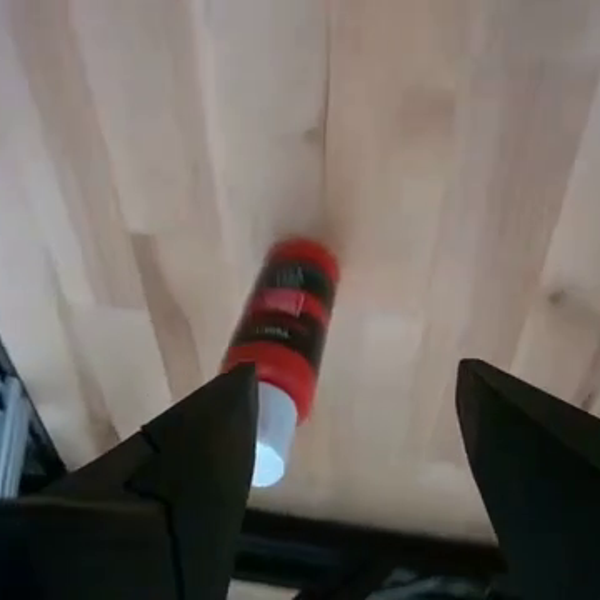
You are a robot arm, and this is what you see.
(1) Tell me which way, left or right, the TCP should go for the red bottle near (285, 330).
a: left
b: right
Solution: a: left
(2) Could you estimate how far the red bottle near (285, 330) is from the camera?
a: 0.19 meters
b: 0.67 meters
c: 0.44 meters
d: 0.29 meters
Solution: a: 0.19 meters
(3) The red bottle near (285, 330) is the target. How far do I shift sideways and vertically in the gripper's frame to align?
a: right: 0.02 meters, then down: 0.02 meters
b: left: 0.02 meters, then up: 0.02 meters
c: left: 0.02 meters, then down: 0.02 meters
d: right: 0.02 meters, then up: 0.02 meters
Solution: c: left: 0.02 meters, then down: 0.02 meters
